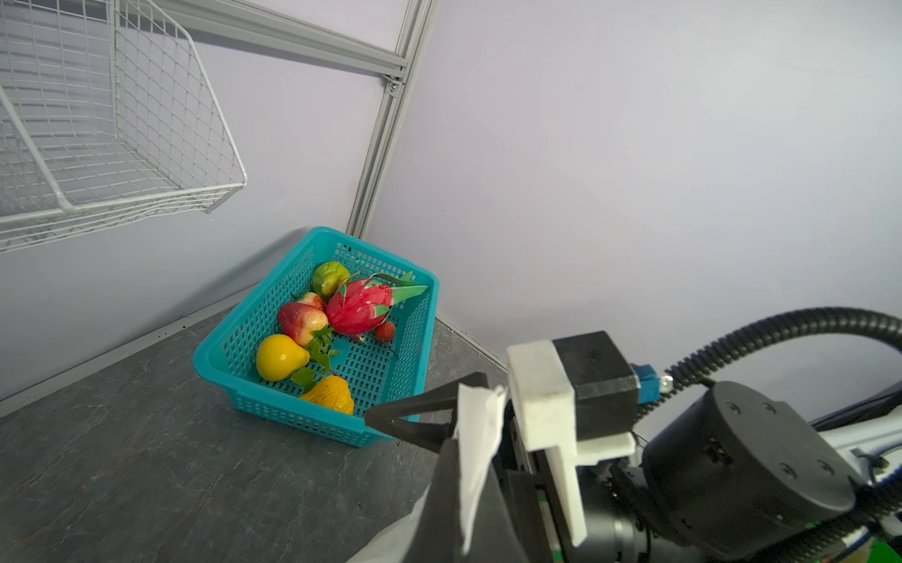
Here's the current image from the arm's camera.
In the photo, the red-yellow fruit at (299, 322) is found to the left of the gripper.
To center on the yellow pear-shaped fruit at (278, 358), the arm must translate left.
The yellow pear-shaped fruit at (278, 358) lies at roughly 44 cm from the camera.
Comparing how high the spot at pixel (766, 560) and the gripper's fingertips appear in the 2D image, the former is lower.
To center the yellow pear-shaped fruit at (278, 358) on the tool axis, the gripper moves 24 cm left and 20 cm down.
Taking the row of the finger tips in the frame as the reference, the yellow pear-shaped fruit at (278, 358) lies above it.
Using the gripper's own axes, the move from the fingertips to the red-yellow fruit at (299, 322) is 23 cm left, 18 cm down and 34 cm forward.
